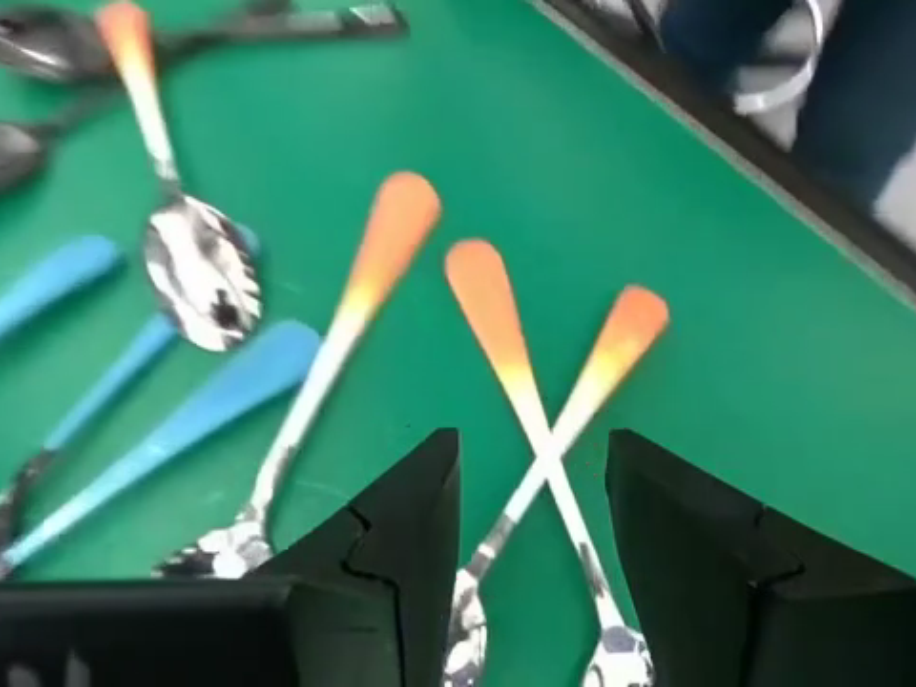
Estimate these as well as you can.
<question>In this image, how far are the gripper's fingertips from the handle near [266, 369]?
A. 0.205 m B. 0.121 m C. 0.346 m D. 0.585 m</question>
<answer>B</answer>
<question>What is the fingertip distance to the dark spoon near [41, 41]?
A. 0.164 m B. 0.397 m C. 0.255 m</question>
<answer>C</answer>
